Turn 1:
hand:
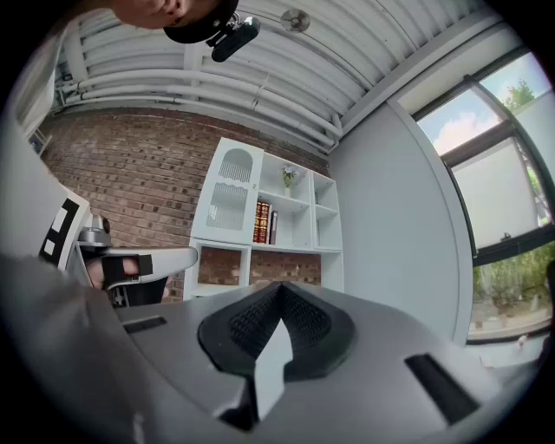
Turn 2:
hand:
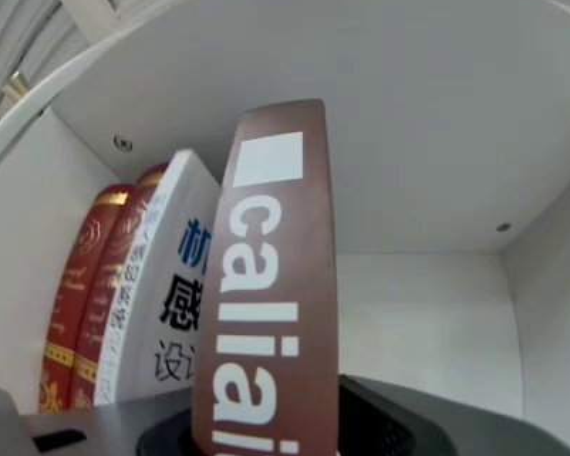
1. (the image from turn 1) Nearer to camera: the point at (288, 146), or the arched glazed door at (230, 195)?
The arched glazed door at (230, 195)
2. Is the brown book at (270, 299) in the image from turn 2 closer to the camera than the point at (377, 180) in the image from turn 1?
Yes
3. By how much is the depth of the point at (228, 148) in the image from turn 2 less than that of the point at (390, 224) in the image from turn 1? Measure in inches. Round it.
29 inches
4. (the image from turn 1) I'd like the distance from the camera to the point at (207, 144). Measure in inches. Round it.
40 inches
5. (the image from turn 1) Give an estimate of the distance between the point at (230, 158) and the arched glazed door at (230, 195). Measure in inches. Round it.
10 inches
